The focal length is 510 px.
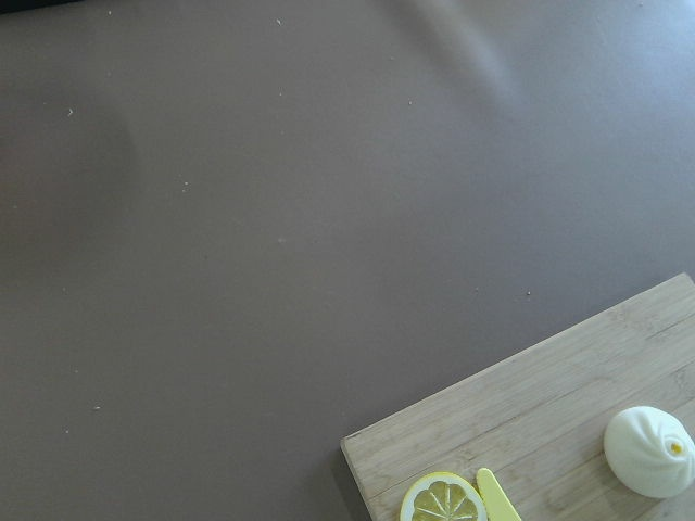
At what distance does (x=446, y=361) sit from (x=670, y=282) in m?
0.211

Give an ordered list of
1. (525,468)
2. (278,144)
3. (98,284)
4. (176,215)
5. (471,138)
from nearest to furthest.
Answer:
(525,468) → (98,284) → (176,215) → (278,144) → (471,138)

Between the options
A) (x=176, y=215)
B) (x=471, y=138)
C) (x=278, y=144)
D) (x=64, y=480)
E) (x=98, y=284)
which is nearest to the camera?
(x=64, y=480)

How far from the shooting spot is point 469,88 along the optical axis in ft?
1.673

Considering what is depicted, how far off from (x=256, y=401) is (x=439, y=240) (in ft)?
0.652

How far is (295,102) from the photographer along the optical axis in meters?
0.471

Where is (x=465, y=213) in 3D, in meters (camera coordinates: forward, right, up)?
(0.447, 0.104, 0.044)

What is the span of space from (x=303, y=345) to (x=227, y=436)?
82mm

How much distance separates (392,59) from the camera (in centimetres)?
51.2

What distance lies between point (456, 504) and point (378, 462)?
56mm

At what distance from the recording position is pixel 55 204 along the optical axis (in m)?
0.395

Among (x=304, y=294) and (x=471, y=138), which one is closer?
(x=304, y=294)

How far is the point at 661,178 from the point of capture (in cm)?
49.7

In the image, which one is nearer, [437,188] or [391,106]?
[437,188]

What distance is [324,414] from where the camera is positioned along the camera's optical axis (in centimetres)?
35.8

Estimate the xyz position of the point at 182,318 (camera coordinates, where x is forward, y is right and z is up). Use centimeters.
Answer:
(37.2, -12.1, -4.1)

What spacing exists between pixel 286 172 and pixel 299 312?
128mm

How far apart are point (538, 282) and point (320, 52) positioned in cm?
30.3

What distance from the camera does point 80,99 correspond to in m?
0.439

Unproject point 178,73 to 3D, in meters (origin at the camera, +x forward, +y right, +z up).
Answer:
(0.465, -0.156, 0.175)

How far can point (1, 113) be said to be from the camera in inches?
16.60

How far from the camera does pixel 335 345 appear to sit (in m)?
0.379
